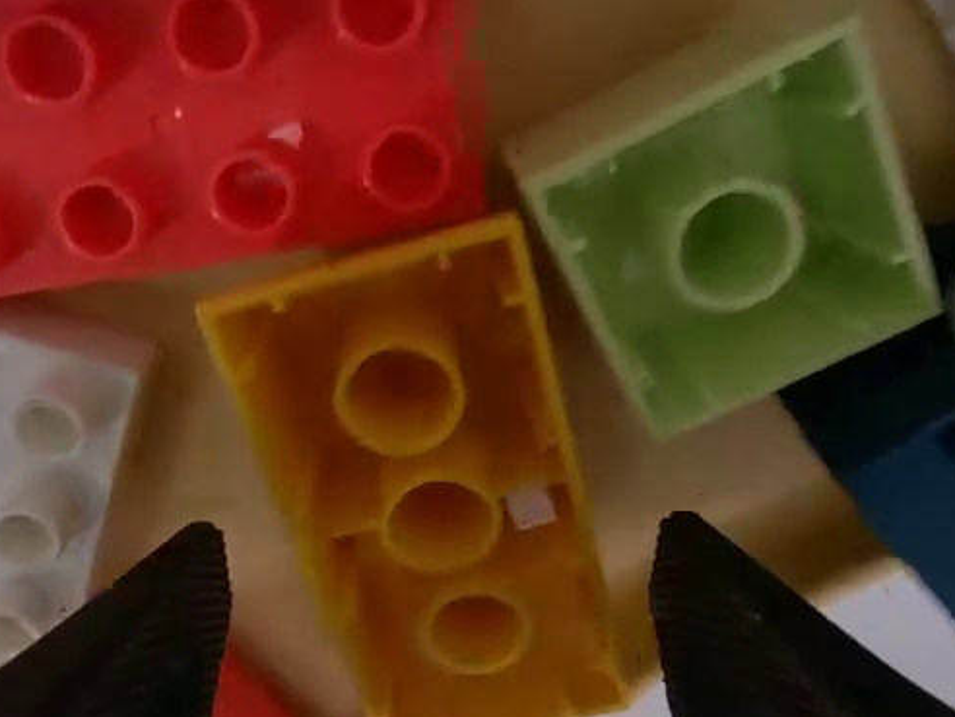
If a detector's box slid from the upside-down yellow block located at (464, 519) onto the red block located at (173, 105) by mistake, did it slide right or left? left
For someone standing behind the camera and facing the same way, is the upside-down yellow block located at (464, 519) to their right or left of the light green block located at (738, 228)? left
If you rotated the image a full 360 degrees, which side of the light green block located at (738, 228) would the red block located at (173, 105) be on, right or left? left
